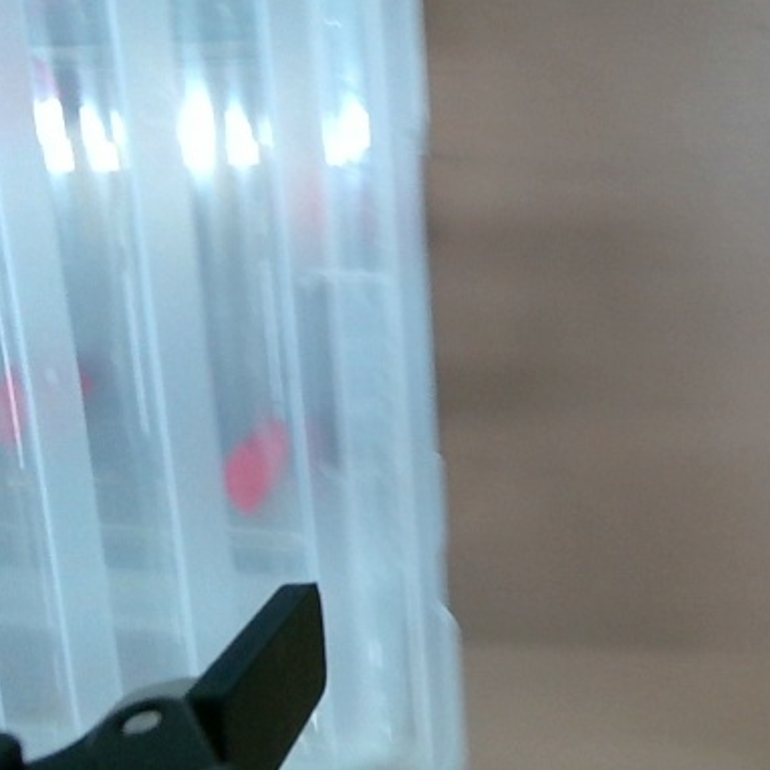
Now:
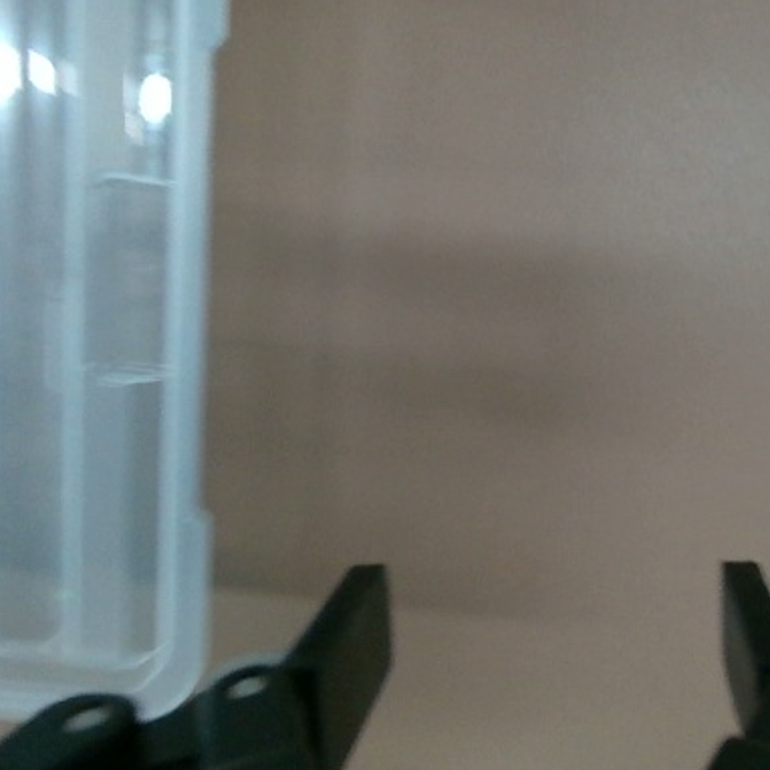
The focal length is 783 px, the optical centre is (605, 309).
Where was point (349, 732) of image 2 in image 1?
on the gripper
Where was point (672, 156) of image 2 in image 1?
out of view
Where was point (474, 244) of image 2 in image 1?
out of view
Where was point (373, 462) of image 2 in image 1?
out of view
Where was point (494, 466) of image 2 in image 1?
out of view
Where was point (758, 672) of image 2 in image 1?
on the gripper
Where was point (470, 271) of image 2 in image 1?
out of view
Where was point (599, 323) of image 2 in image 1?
out of view
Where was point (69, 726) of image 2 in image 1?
on the gripper
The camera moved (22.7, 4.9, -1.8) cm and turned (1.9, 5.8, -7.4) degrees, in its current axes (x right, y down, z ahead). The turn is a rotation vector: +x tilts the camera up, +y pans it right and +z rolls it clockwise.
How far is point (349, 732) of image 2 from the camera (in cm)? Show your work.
Same point in image 1: it moves with the camera, so can't triangulate
Depth by eye ≈ 13.2 cm
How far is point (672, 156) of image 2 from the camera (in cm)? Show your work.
Same point in image 1: out of view, so can't triangulate
Depth by eye ≈ 48.3 cm
